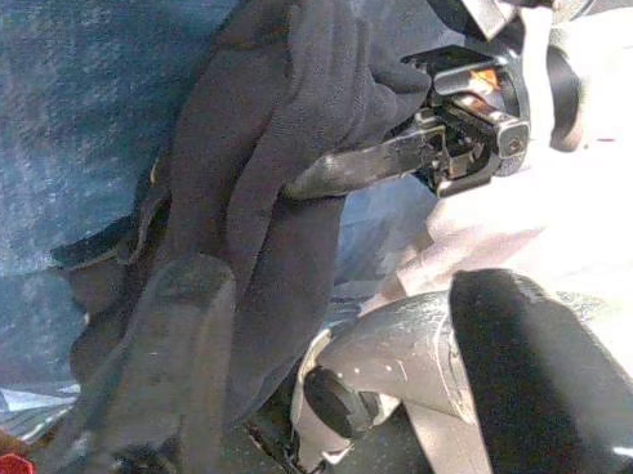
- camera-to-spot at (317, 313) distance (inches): 9.5
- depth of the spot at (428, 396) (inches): 16.2
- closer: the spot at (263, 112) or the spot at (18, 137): spot at (263, 112)
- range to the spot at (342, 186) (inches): 7.7
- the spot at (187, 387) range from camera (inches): 2.5
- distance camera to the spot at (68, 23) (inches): 7.7
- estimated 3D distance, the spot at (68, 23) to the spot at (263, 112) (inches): 3.6
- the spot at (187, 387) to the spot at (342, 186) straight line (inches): 5.5
